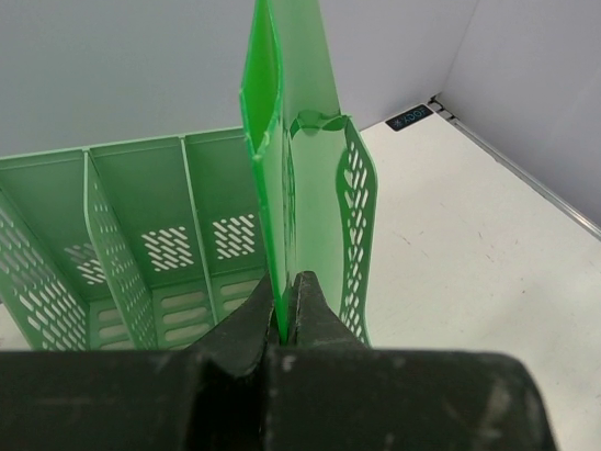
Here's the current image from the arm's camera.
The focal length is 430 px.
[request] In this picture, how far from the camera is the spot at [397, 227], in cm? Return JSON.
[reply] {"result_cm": 68.5}
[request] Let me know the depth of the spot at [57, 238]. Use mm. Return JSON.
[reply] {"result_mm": 441}
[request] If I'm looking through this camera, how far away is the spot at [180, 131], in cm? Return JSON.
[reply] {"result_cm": 55.5}
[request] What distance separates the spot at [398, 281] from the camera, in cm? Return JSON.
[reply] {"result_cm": 62.8}
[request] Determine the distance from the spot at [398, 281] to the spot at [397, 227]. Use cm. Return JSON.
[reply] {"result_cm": 9.8}
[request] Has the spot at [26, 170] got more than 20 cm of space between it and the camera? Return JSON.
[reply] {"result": true}
